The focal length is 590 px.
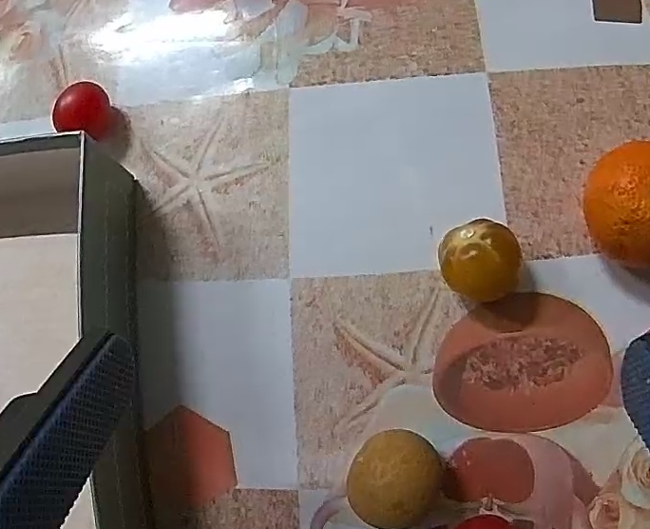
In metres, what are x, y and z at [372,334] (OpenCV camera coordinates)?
(0.014, 0.021, 0.170)

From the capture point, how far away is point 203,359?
6.94 inches

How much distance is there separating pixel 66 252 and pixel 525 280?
0.149 meters

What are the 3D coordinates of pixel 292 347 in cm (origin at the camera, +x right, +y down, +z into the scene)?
(-1.0, 2.5, 17.3)

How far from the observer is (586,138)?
0.170m

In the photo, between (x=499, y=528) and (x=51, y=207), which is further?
(x=51, y=207)

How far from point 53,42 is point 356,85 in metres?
0.128

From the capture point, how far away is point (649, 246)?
140 mm

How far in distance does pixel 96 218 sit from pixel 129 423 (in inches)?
2.38

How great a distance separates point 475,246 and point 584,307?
1.67 inches

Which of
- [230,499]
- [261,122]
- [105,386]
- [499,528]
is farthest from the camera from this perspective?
[261,122]

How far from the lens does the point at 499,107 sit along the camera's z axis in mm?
176

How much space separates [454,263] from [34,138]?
0.129m

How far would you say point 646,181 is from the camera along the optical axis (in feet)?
0.448

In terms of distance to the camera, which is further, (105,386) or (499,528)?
(499,528)

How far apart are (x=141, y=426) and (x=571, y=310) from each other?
13.5 cm

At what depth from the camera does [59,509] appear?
85mm

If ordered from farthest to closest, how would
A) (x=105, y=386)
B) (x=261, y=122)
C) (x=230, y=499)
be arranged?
(x=261, y=122) > (x=230, y=499) > (x=105, y=386)

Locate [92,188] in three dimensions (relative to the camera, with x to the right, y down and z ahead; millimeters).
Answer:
(-66, -19, 157)

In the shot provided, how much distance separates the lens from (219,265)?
0.594 feet

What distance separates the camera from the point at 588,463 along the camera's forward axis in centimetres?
15.3

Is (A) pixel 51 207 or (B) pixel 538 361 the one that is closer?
(B) pixel 538 361

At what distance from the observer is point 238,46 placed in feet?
0.637
